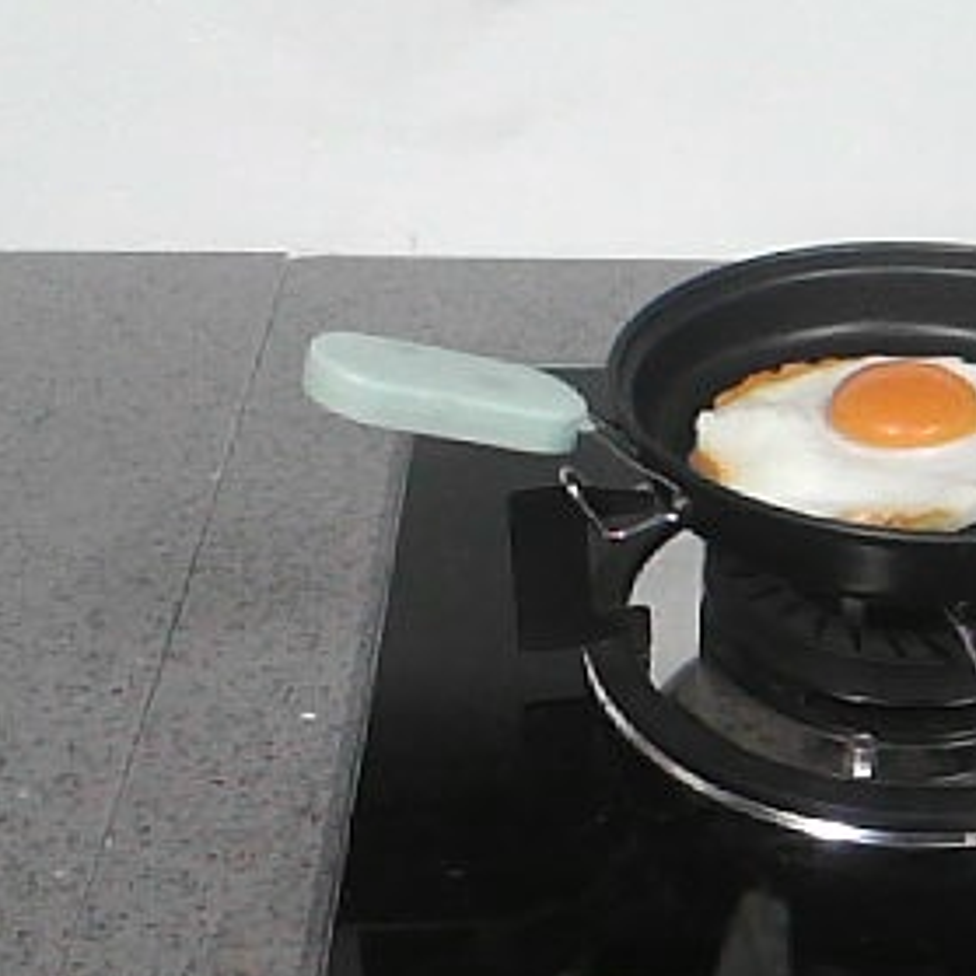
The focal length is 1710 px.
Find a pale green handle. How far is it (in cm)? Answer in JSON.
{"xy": [376, 379], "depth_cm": 37.2}
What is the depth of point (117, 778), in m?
0.448
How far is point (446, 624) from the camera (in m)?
0.497
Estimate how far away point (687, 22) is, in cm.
64.5
